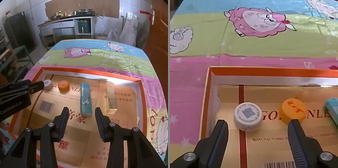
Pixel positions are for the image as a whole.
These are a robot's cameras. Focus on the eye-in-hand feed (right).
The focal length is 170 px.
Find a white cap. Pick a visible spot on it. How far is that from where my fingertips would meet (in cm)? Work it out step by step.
Where the fingertips would meet: at (259, 124), depth ~ 13.1 cm
White cap: at (247, 116), depth ~ 16.9 cm
Forward = object depth - fingertip depth = 16.9 - 13.1 = 3.8 cm
Right of the fingertips ~ -1.1 cm
Down from the fingertips ~ 0.2 cm
Straight-line distance = sqrt(forward**2 + right**2 + down**2) = sqrt(3.8**2 + (-1.1)**2 + 0.2**2) = 4.0 cm
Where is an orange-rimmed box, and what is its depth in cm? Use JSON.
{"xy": [205, 108], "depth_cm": 15.7}
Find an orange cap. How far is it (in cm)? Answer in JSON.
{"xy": [292, 110], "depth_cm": 18.1}
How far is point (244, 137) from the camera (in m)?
0.164
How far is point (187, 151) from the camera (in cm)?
15.1
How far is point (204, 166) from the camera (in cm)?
7.1
